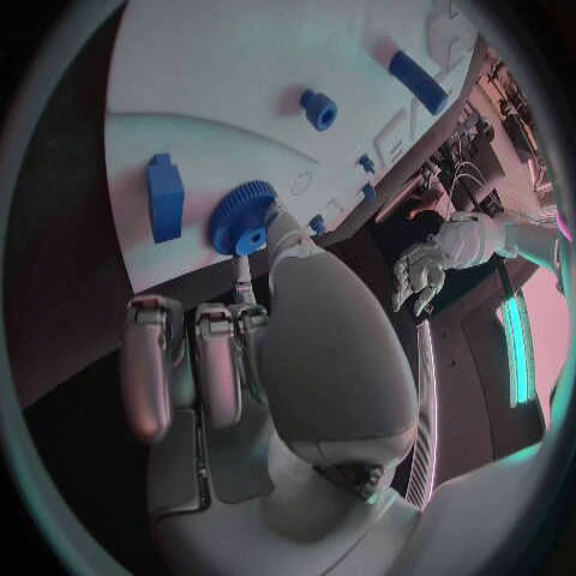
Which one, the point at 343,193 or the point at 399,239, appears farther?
the point at 399,239

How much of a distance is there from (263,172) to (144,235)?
84 mm

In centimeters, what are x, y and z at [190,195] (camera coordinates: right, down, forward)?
(-5.3, -4.2, 7.7)

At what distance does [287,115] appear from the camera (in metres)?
0.068

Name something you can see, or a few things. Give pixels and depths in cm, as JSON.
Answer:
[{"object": "gear", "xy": [245, 216], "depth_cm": 10.6}, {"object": "blue block", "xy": [163, 196], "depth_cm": 4.3}, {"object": "small blue peg", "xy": [317, 108], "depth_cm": 5.4}]

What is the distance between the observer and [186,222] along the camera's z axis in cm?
9.1

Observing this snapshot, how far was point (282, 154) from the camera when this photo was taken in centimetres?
9.7

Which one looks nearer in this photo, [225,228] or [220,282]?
[225,228]

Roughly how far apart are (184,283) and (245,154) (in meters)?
0.124

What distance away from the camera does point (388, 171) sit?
25.4 cm

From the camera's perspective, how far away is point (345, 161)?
0.496ft

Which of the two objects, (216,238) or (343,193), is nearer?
(216,238)

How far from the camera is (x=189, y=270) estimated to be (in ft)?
0.438

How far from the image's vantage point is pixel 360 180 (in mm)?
220

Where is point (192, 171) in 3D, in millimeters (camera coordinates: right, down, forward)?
(-46, -48, 67)

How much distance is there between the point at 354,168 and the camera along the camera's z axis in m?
0.176

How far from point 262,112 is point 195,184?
46 millimetres

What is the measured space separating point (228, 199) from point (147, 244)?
0.189ft
